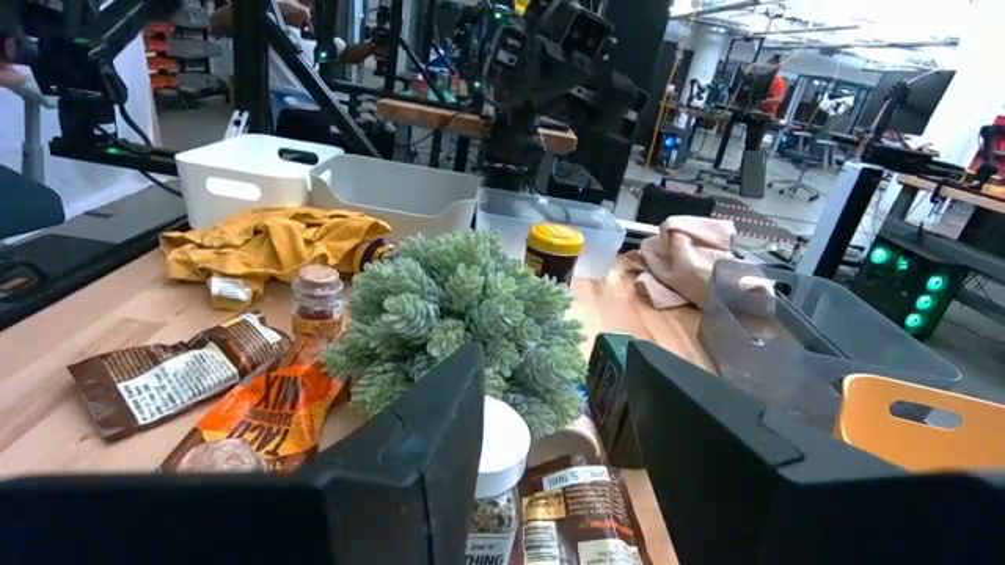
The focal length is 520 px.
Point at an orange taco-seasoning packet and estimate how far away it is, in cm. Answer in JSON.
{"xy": [280, 440], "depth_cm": 30.5}
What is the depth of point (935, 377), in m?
0.372
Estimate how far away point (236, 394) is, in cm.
32.8
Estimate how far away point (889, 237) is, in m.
3.133
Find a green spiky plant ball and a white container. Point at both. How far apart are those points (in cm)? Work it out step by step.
Green spiky plant ball: at (445, 297), depth ≈ 26.4 cm
White container: at (239, 173), depth ≈ 54.1 cm
Difference across the image ≈ 27.6 cm
Depth difference = 54.1 − 26.4 = 27.7 cm
Straight-line distance = √(difference across the image² + depth difference²) = √(27.6² + 27.7²) = 39.1 cm
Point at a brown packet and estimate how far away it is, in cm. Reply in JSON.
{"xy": [142, 383], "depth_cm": 32.8}
